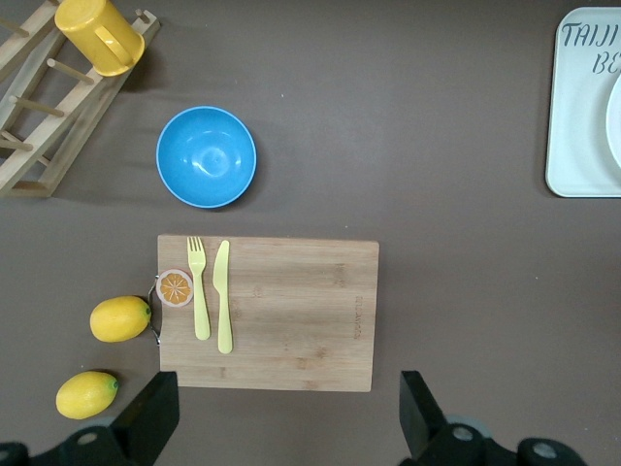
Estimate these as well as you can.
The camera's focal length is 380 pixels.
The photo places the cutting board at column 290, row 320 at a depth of 57.2 cm.
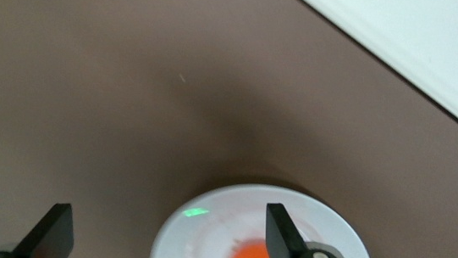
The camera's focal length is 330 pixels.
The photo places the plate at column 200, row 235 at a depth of 36.2 cm.
